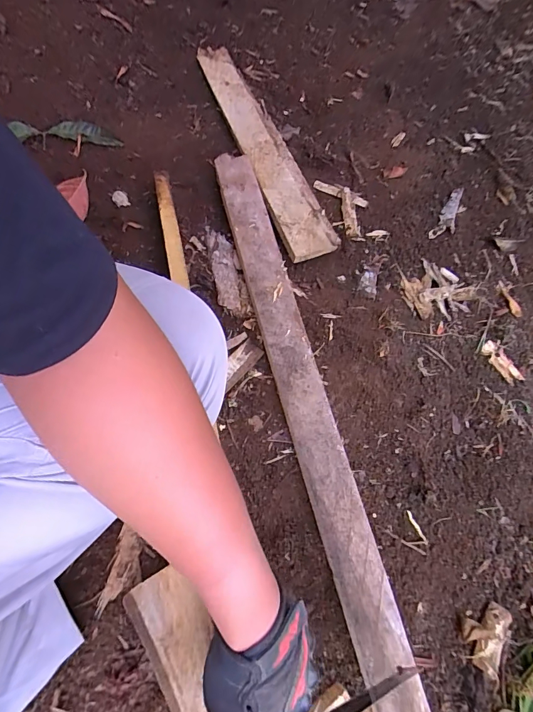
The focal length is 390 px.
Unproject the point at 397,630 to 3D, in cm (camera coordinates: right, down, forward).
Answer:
(15.3, 32.2, 45.3)

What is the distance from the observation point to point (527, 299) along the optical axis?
767mm

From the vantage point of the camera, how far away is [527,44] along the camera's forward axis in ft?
3.752

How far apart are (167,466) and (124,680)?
0.329m

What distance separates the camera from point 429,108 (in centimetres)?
85.0

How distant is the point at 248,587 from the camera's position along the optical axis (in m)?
0.255

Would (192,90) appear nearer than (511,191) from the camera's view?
Yes

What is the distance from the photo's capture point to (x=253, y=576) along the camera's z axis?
10.17 inches

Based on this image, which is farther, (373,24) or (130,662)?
(373,24)

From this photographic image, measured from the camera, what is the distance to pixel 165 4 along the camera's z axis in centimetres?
77.2

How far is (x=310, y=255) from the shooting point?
0.606 metres

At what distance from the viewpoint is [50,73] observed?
2.079 ft

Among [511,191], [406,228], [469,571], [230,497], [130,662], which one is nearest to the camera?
[230,497]

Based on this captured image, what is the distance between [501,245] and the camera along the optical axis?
77.8 cm

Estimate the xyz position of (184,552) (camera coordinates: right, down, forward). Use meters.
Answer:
(-0.053, 0.126, 0.247)

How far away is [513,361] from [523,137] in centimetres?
65.6

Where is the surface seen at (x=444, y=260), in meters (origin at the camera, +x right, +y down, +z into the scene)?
(0.325, -0.175, 0.708)

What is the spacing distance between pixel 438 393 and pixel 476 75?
2.948ft

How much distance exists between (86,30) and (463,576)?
1079 mm

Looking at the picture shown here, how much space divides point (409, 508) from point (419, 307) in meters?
0.323

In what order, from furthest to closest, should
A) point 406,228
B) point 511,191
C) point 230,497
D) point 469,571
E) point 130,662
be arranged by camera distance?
point 511,191, point 406,228, point 469,571, point 130,662, point 230,497

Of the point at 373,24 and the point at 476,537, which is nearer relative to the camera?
the point at 476,537

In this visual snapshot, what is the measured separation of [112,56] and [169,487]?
80.1 centimetres
